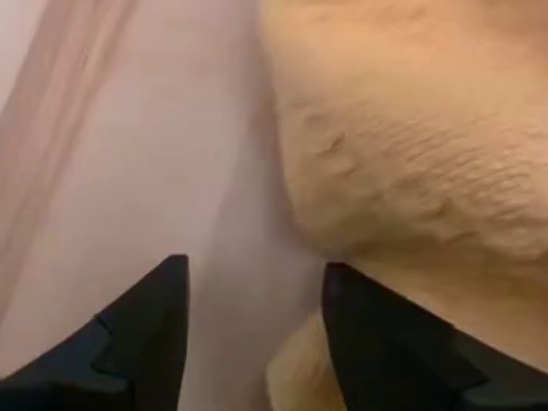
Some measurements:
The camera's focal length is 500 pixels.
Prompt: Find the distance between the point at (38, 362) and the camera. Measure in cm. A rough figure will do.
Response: Around 6 centimetres.

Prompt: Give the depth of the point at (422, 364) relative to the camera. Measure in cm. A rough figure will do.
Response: Around 7 centimetres.

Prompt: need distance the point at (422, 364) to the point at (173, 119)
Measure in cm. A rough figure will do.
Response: Around 8 centimetres.

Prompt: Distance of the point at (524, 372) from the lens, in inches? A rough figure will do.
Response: Around 3 inches.

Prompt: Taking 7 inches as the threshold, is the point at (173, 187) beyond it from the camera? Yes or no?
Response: No.

